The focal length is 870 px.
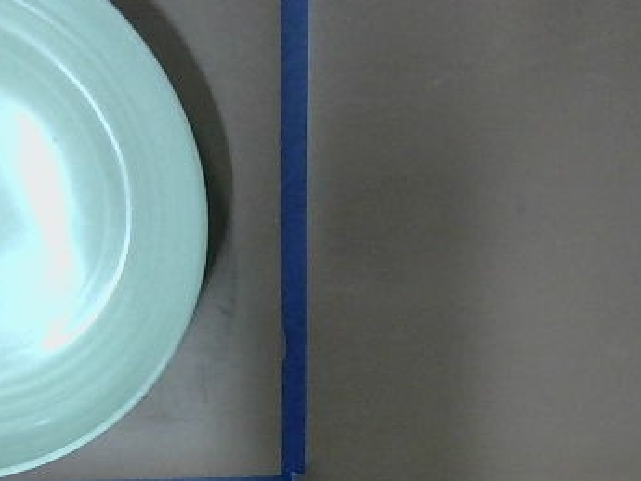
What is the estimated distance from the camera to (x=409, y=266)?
1.098 feet

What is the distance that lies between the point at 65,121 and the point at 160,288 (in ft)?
0.220

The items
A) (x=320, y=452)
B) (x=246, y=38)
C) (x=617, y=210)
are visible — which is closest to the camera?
(x=246, y=38)

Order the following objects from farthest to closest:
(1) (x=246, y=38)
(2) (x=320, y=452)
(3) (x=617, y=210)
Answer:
(2) (x=320, y=452) → (3) (x=617, y=210) → (1) (x=246, y=38)

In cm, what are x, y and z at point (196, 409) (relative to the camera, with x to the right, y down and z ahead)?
(-5.0, 6.8, 34.7)

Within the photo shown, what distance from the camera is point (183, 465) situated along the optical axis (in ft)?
1.161

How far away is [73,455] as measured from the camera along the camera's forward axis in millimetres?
351

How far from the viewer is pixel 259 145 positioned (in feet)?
1.052

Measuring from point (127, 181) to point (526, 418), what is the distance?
7.30 inches

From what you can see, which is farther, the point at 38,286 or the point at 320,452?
the point at 320,452

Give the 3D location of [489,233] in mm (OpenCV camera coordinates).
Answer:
(65, -3, 332)

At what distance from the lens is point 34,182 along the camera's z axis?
0.316 metres

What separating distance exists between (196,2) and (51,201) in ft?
0.287

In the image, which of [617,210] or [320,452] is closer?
[617,210]

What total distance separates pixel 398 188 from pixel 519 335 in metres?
0.078

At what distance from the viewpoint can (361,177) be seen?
32.5cm

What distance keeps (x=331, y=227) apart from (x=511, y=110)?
0.079 metres

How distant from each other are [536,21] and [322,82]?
0.079m

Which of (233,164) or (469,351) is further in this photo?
(469,351)

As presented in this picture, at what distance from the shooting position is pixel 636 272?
0.338 meters

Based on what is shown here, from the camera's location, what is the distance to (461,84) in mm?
317

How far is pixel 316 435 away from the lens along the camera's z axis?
13.86 inches

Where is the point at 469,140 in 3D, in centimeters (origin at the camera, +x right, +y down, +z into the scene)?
(5.5, -3.7, 32.3)
